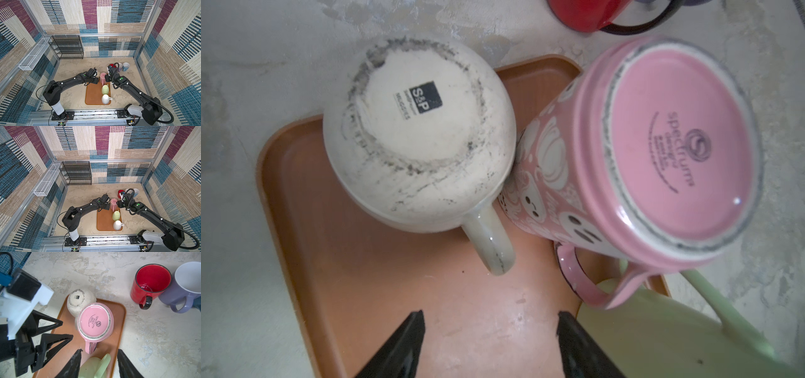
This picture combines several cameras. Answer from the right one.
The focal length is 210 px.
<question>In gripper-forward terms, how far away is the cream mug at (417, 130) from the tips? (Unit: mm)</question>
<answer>23</answer>
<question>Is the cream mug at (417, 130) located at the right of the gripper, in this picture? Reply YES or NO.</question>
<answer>NO</answer>
